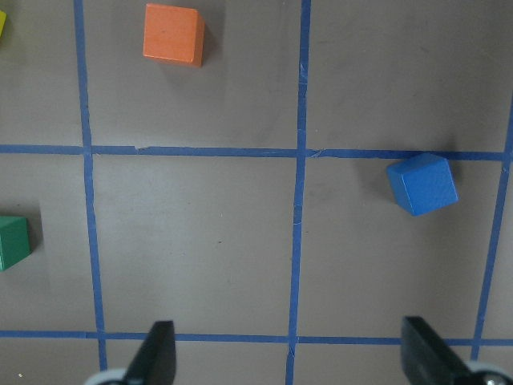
**Question:** Is the gripper going to be short of the green cube even after moving 11 cm in the direction it points? Write 1 for yes and 0 for no.
**Answer:** 1

**Question:** Relative to where the hand is now, is the green cube left or right?
**Answer:** Left

